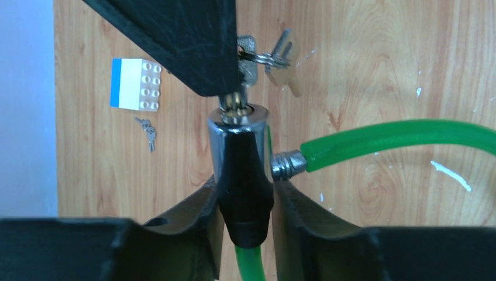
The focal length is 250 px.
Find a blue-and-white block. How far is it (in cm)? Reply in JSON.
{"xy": [135, 84], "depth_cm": 31.8}
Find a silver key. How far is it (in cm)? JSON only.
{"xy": [145, 123], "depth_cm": 35.5}
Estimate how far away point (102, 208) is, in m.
0.416
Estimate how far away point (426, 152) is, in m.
0.207
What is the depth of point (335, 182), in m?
0.243
